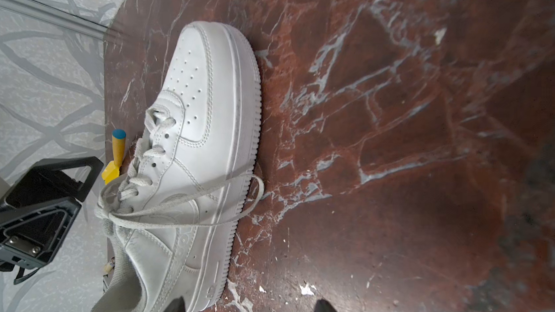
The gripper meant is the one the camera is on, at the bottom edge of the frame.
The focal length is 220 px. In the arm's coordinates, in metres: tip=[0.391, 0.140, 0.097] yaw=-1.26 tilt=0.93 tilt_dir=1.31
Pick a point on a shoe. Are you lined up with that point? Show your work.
Shoe: at (169, 209)
Going straight down, the gripper lands at: (340, 258)
Gap right in the image ≈ -0.109 m
Gap up in the image ≈ 0.027 m
Image right, in the arm's axes = (cos(yaw), sin(yaw)) = (cos(-1.26), sin(-1.26)) = (0.306, -0.952)
Image up, in the arm's axes = (-sin(yaw), cos(yaw)) = (0.952, 0.306)
Move = gap right × image right + gap up × image up = -0.109 × (0.306, -0.952) + 0.027 × (0.952, 0.306) = (-0.008, 0.112) m
Goal = tip + move = (0.391, 0.140) + (-0.008, 0.112) = (0.383, 0.252) m
Length of the move = √((-0.008)² + 0.112²) = 0.112 m
Lined up (within 0.02 m)? 0.112 ≥ 0.02, so no
